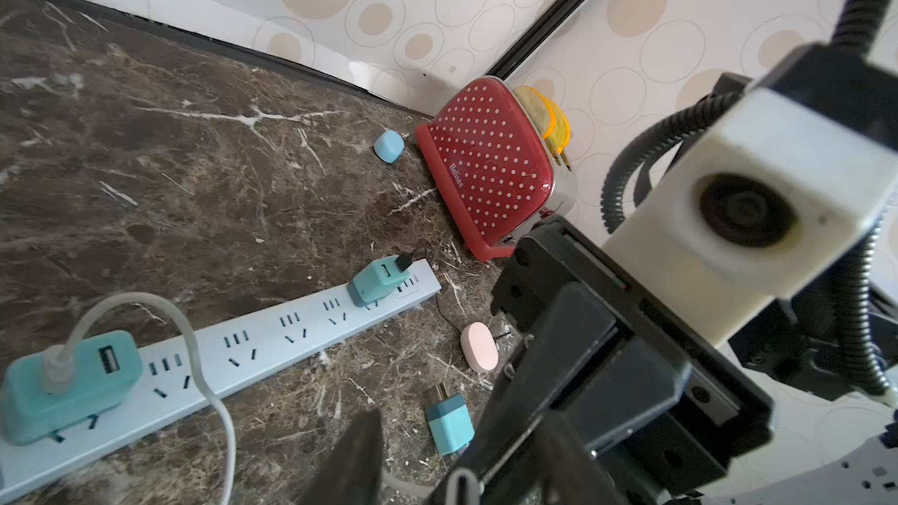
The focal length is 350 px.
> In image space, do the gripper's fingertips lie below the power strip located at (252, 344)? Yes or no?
yes
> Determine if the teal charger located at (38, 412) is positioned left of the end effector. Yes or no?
yes
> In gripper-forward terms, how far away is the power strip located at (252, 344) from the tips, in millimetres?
133 mm
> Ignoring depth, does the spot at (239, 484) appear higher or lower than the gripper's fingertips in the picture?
lower
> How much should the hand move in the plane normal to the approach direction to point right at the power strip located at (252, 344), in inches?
5.9 in to the left; 3.9 in down
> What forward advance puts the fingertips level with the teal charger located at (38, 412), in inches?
1.4 in
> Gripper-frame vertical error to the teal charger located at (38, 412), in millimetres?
39 mm down
